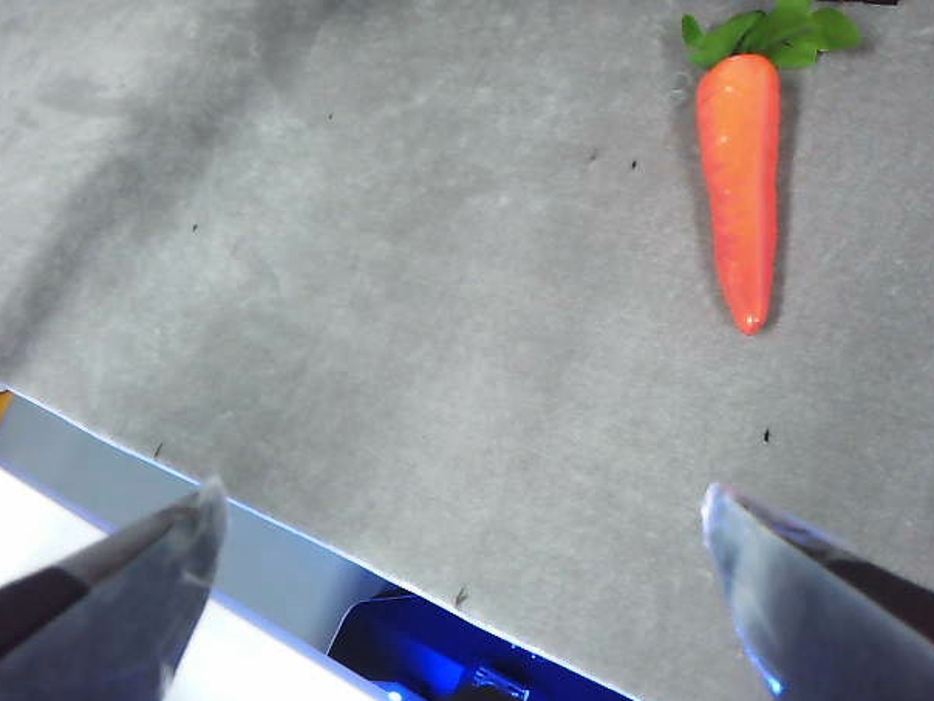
**Question:** How far do the arm's fingertips sit from the carrot located at [743, 50]?
**Answer:** Approximately 320 mm

